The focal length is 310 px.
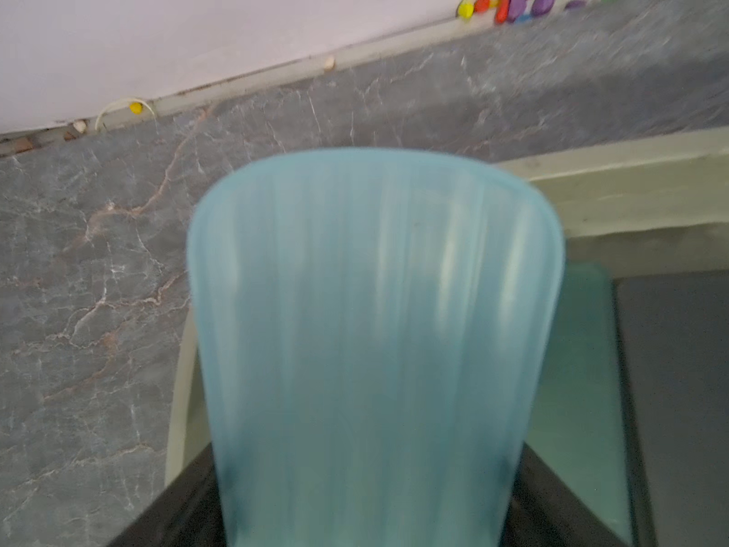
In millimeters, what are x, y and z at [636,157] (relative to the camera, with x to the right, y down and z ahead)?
(93, -37, 107)

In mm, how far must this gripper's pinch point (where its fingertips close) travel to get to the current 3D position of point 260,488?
41

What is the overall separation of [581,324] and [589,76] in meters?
0.14

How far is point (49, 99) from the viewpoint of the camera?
9.49 inches

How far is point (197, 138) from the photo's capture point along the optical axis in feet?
0.73

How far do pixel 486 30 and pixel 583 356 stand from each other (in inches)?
7.22

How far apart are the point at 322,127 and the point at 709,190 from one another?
0.19 m

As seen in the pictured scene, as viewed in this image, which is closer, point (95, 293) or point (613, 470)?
point (613, 470)

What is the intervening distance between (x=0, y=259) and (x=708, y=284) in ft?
1.50

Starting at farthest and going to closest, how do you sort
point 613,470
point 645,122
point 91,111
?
point 91,111
point 645,122
point 613,470

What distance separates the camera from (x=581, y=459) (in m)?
0.13

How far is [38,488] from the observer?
0.694ft

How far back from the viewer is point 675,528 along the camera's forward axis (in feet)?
0.39

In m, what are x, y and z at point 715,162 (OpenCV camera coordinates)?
(0.118, -0.035, 0.106)

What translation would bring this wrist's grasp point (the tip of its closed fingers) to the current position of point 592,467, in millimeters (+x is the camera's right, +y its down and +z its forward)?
(94, 23, 31)

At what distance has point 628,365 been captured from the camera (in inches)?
5.07

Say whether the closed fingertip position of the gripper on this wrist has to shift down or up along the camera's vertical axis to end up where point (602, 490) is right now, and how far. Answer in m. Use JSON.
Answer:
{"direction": "down", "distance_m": 0.031}

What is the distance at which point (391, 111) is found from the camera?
195mm

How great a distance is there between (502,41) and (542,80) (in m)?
0.03

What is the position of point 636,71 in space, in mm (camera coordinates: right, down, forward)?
(148, -104, 170)

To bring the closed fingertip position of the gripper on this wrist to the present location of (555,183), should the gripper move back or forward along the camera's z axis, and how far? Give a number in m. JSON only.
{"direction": "forward", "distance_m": 0.019}

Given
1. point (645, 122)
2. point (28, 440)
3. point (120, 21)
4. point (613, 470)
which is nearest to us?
point (613, 470)

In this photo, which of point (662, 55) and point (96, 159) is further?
point (96, 159)

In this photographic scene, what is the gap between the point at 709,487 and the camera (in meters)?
0.12

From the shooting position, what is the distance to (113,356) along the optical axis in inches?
8.38

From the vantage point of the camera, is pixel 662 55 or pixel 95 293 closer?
pixel 662 55

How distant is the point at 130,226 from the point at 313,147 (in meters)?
0.15
